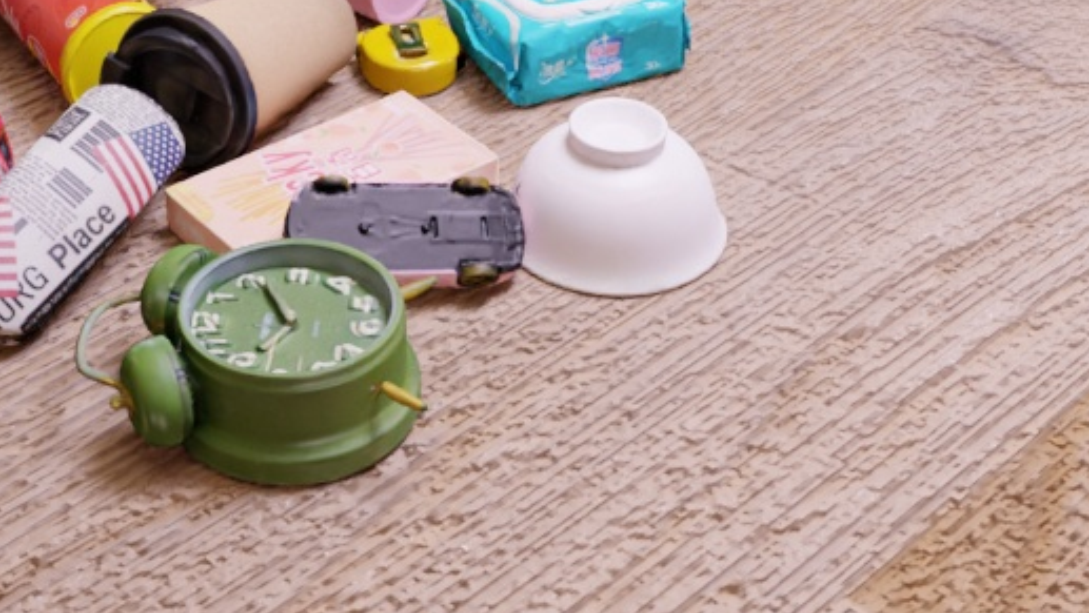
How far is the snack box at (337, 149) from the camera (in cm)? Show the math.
Opposite edges: (168, 222), (473, 136)
Physical size ≈ 16.5 cm
Apparent size = √((473 − 168)² + (222 − 136)²) = 317 px
Focal length ≈ 1930 px
Distance from the camera = focal length × physical size / apparent size = 1930 × 16.5 / 317 = 100.5 cm
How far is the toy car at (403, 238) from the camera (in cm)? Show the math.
Opposite edges: (283, 231), (525, 234)
Physical size ≈ 11.9 cm
Apparent size = √((525 − 283)² + (234 − 231)²) = 242 px
Distance from the camera = focal length × physical size / apparent size = 1930 × 11.9 / 242 = 94.9 cm
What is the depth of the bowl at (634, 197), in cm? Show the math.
Opposite edges: (515, 194), (716, 194)
Physical size ≈ 10.2 cm
Apparent size = 716 − 515 = 201 px
Distance from the camera = focal length × physical size / apparent size = 1930 × 10.2 / 201 = 97.9 cm
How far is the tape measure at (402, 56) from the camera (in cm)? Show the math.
Opposite edges: (356, 56), (461, 56)
Physical size ≈ 6.1 cm
Apparent size = 461 − 356 = 105 px
Distance from the camera = focal length × physical size / apparent size = 1930 × 6.1 / 105 = 112.1 cm
